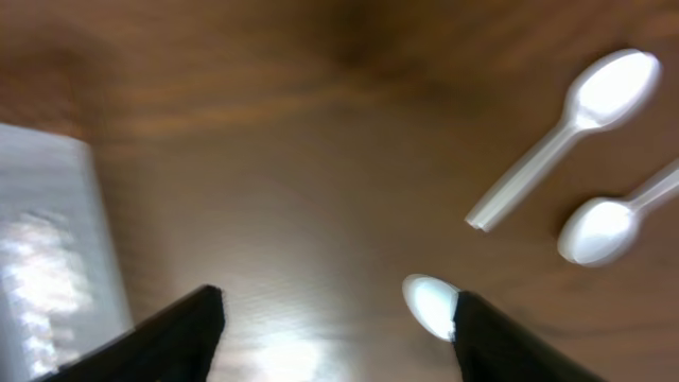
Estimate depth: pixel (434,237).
263 mm.
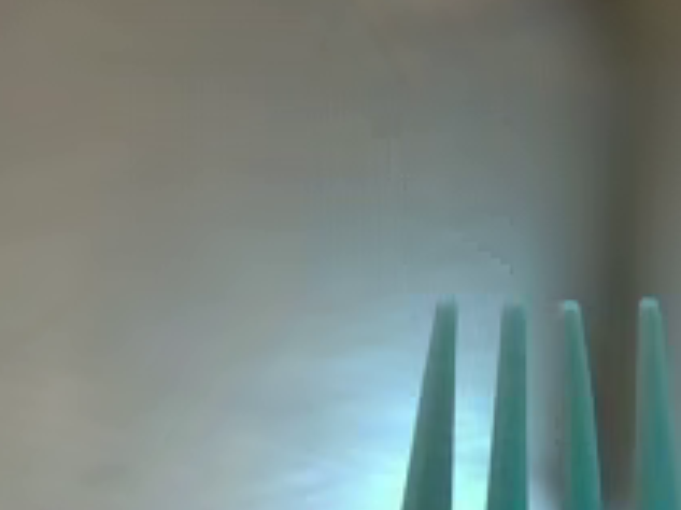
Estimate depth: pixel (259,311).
254 mm.
